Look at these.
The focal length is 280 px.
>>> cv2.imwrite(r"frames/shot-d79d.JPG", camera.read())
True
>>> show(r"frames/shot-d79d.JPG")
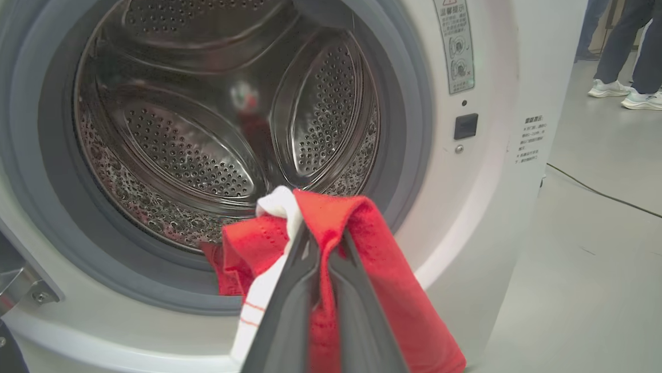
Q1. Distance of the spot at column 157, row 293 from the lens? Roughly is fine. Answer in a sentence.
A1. It's roughly 24 centimetres from the lens.

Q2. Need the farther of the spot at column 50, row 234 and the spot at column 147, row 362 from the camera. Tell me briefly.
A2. the spot at column 147, row 362

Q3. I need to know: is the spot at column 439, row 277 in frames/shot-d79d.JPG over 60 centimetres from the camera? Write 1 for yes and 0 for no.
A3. 0

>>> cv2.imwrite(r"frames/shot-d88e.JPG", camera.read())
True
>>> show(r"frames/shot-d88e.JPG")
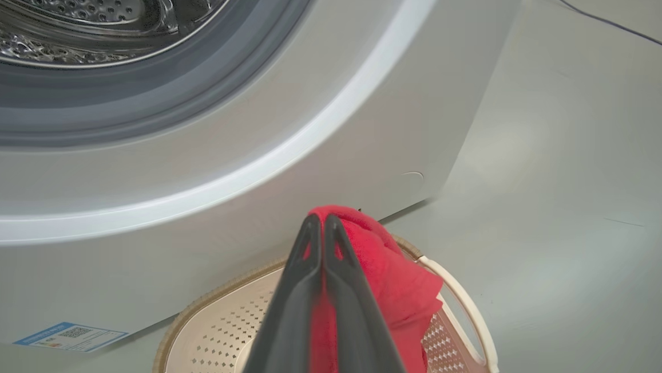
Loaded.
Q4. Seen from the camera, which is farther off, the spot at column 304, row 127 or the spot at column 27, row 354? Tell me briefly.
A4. the spot at column 27, row 354

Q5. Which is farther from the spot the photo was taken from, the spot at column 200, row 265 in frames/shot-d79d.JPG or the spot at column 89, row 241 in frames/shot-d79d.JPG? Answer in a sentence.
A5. I think the spot at column 200, row 265 in frames/shot-d79d.JPG.

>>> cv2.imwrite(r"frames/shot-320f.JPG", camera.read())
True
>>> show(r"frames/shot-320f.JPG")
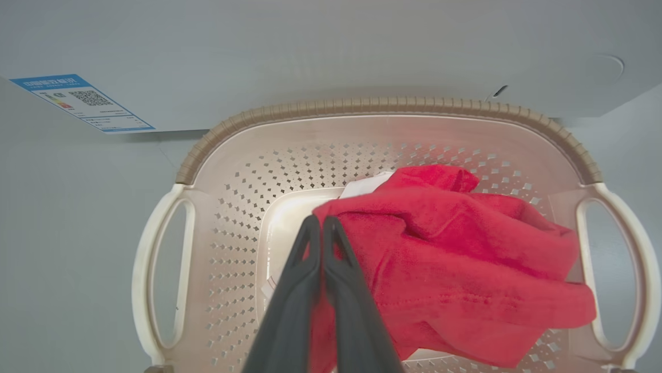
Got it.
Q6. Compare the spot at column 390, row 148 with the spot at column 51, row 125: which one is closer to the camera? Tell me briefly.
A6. The spot at column 390, row 148, I think.

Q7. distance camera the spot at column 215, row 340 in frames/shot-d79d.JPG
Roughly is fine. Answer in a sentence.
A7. It's about 26 centimetres away.

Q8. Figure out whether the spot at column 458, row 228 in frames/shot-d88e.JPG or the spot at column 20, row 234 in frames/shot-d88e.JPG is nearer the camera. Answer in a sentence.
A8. That's the spot at column 20, row 234 in frames/shot-d88e.JPG.

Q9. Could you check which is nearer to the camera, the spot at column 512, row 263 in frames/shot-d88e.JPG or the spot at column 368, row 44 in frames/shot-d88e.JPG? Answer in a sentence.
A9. The spot at column 368, row 44 in frames/shot-d88e.JPG sits closer.

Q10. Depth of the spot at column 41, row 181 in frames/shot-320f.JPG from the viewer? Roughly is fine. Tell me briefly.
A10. 26 centimetres from the camera.

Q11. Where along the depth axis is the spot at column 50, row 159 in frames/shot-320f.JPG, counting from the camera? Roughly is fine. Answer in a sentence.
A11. I'd say 26 centimetres.

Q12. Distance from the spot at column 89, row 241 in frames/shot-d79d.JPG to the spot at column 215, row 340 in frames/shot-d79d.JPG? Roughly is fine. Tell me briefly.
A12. Close to 14 centimetres.

